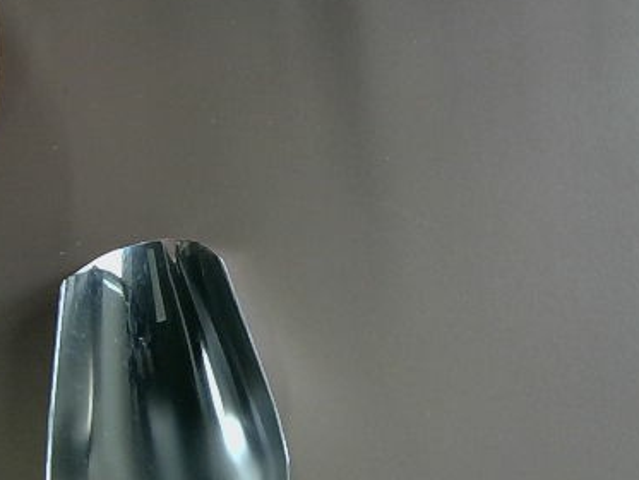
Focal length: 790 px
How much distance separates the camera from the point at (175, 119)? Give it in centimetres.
35.4 cm.
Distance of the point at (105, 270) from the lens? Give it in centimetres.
Estimated at 34.1 cm.
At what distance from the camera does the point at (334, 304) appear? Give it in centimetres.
About 35.1 cm from the camera.
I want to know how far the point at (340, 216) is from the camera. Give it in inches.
The camera is 13.8 in from the point at (340, 216).
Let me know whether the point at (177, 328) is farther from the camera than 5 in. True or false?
true
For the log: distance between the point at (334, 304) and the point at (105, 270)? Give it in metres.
They're about 0.100 m apart.
